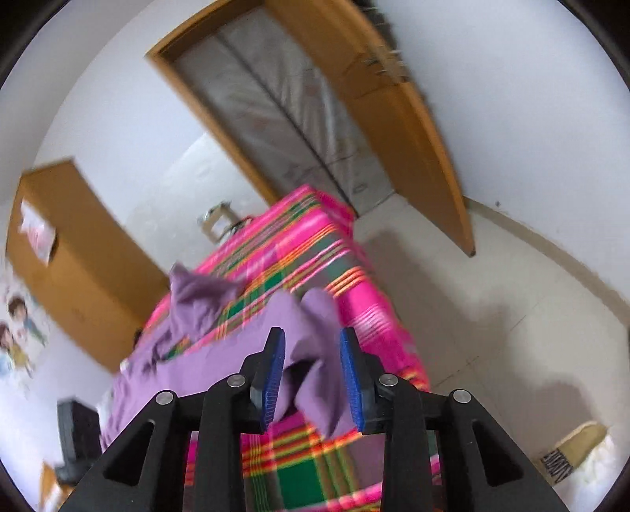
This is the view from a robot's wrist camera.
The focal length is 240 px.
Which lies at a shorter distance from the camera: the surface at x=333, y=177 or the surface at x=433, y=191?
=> surface at x=433, y=191
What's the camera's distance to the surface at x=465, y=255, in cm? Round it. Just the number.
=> 103
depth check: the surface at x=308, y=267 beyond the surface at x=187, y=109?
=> no
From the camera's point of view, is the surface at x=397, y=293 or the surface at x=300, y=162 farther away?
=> surface at x=300, y=162
